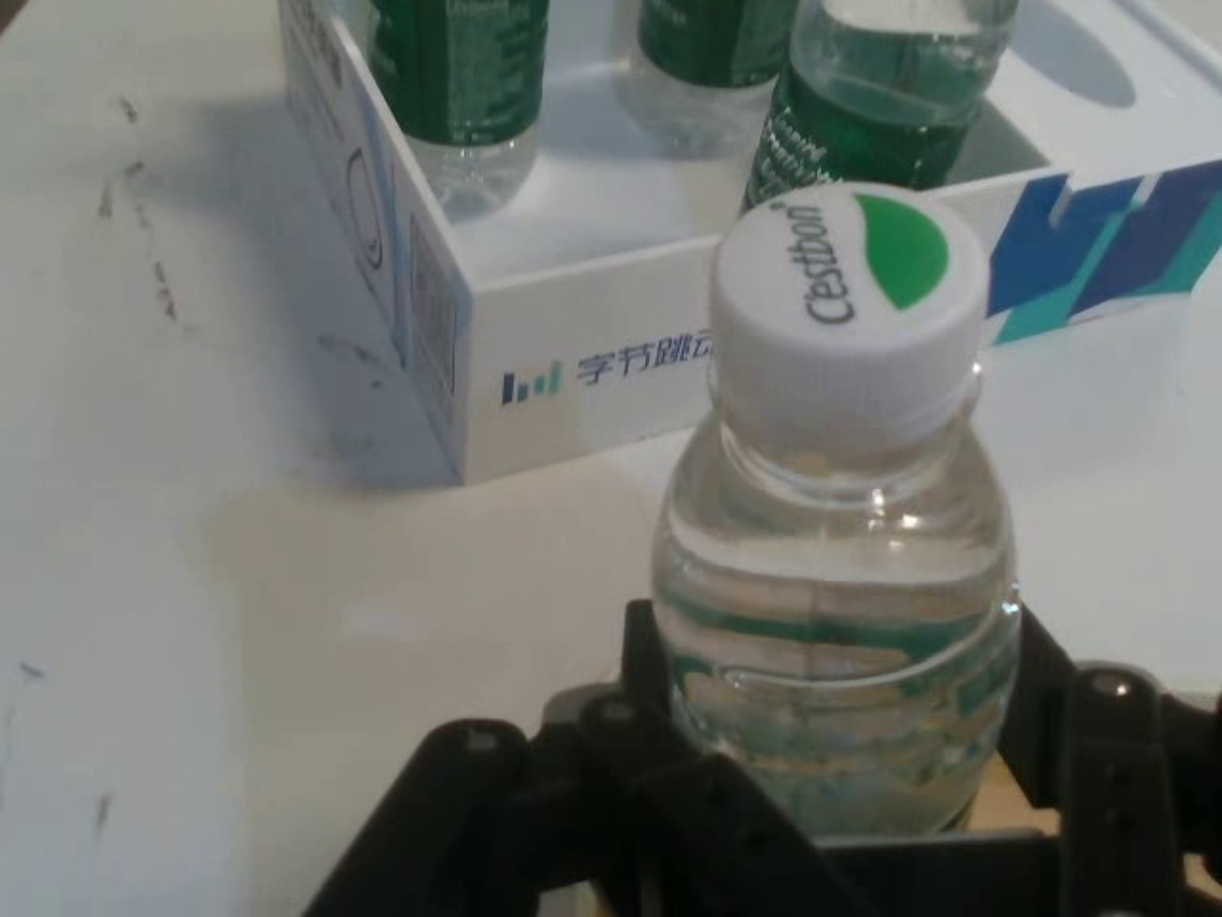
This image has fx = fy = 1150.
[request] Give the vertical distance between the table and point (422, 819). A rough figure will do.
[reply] Its height is 6 in.
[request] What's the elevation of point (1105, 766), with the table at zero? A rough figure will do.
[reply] Its height is 7 in.
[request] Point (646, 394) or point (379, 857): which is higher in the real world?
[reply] Point (379, 857) is higher.
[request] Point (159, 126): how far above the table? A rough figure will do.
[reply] It's 0 in up.
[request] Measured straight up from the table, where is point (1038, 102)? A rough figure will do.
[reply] It's 3 in up.
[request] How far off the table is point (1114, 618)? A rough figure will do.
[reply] It's 0 in up.
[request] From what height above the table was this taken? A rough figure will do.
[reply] It's 11 in up.
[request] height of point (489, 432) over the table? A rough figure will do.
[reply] Its height is 1 in.
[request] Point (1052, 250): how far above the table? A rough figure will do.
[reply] Its height is 2 in.
